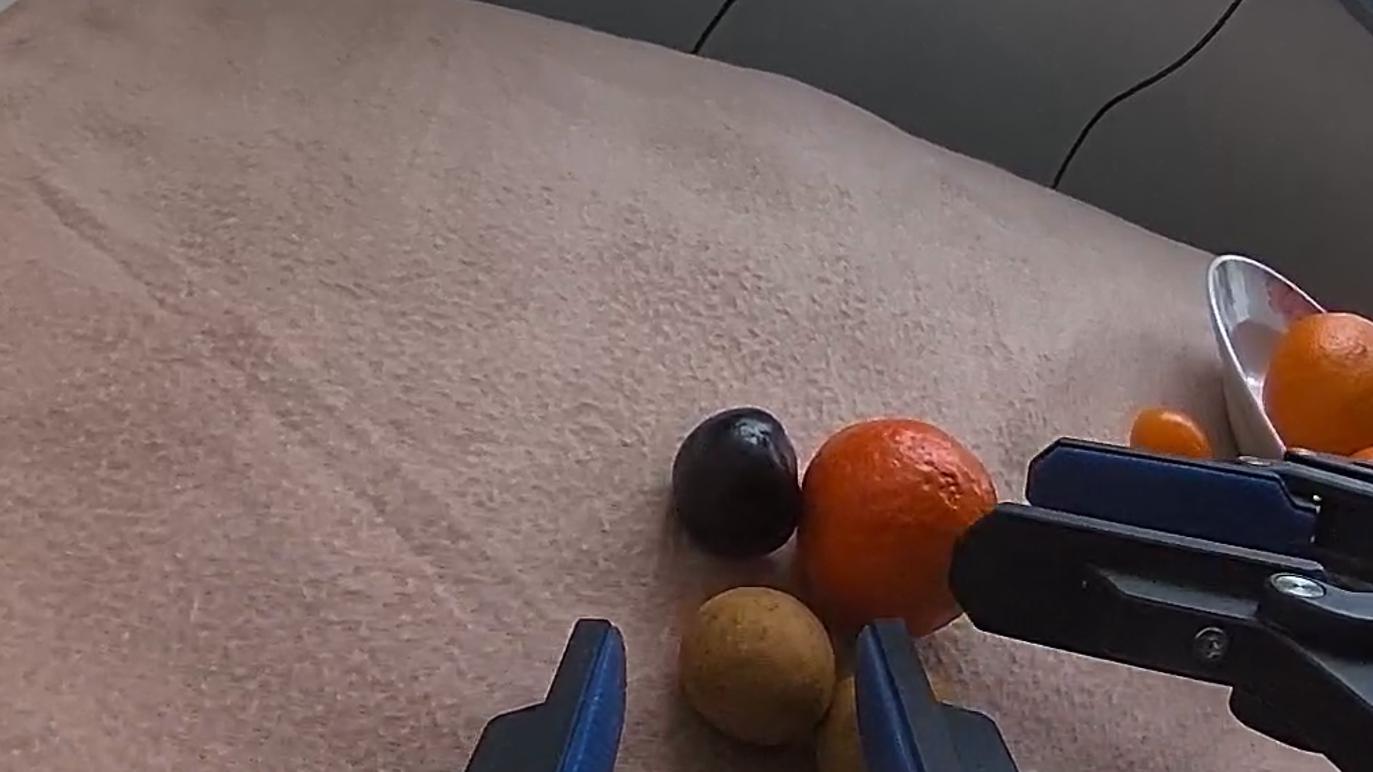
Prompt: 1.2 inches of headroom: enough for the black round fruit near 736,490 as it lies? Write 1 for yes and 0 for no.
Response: 1

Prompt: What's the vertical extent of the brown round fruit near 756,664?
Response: about 0.7 inches

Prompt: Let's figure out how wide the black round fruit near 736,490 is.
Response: about 0.9 inches

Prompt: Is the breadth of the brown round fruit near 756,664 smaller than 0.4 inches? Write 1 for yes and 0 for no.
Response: 0

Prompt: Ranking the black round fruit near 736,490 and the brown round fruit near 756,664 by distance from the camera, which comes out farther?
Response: the black round fruit

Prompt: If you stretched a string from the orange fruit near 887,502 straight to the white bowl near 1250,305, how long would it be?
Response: about 10.0 inches

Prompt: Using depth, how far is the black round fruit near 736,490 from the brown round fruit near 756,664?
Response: about 1.4 inches

